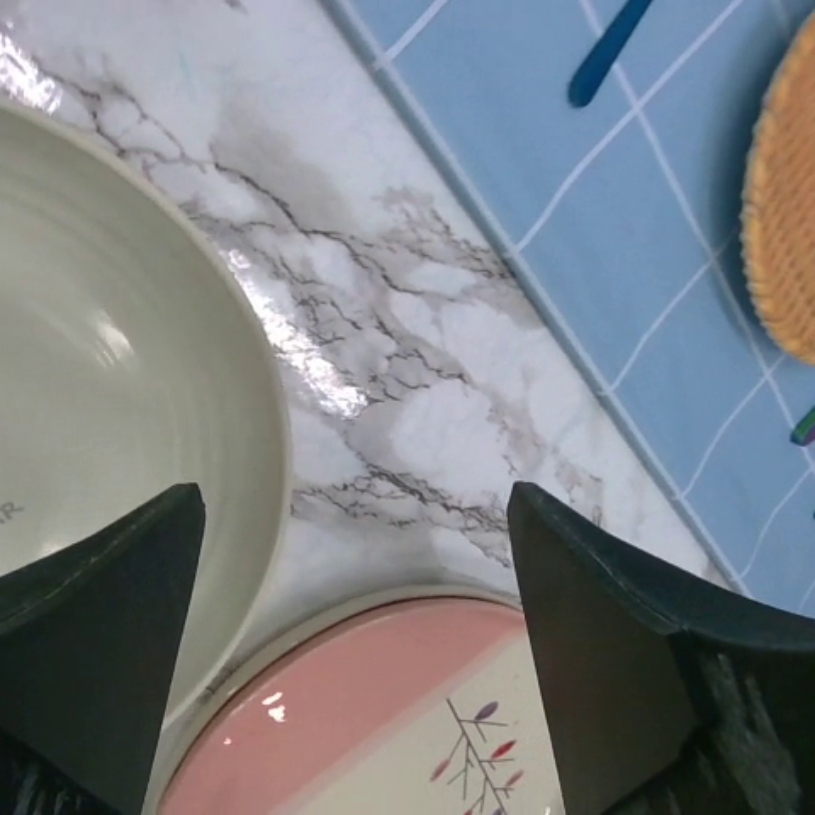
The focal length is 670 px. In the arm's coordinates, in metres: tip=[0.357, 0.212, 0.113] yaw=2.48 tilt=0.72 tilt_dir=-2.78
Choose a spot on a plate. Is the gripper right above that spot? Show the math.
Plate: at (399, 703)
Where the gripper would land: (283, 435)
Offset right in the image ≈ 0.053 m
Offset up in the image ≈ -0.133 m
Image right, in the arm's axes = (cos(yaw), sin(yaw)) = (cos(2.48), sin(2.48)) = (-0.789, 0.614)
Image up, in the arm's axes = (-sin(yaw), cos(yaw)) = (-0.614, -0.789)
Move = offset right × image right + offset up × image up = 0.053 × (-0.789, 0.614) + (-0.133) × (-0.614, -0.789) = (0.040, 0.137) m
Target = tip + move = (0.357, 0.212) + (0.040, 0.137) = (0.397, 0.349) m
Distance to move = √(0.040² + 0.137²) = 0.143 m
Lined up (within 0.02 m)? 0.143 ≥ 0.02, so no
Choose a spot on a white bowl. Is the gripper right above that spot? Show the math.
White bowl: at (53, 355)
Where the gripper would land: (283, 435)
Offset right in the image ≈ -0.057 m
Offset up in the image ≈ 0.025 m
Image right, in the arm's axes = (cos(yaw), sin(yaw)) = (cos(2.48), sin(2.48)) = (-0.789, 0.614)
Image up, in the arm's axes = (-sin(yaw), cos(yaw)) = (-0.614, -0.789)
Move = offset right × image right + offset up × image up = -0.057 × (-0.789, 0.614) + 0.025 × (-0.614, -0.789) = (0.030, -0.055) m
Target = tip + move = (0.357, 0.212) + (0.030, -0.055) = (0.387, 0.157) m
Distance to move = √(0.030² + (-0.055)²) = 0.063 m
Lined up (within 0.02 m)? 0.063 ≥ 0.02, so no
